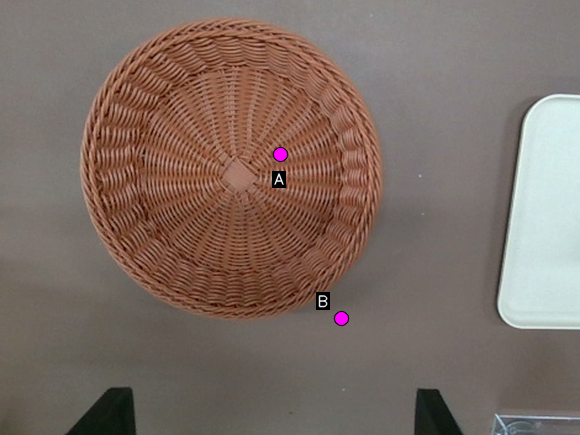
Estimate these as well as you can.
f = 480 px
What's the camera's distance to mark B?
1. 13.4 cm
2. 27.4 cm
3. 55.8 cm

3. 55.8 cm

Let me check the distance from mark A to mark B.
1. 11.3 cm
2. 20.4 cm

2. 20.4 cm

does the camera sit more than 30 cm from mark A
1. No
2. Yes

2. Yes

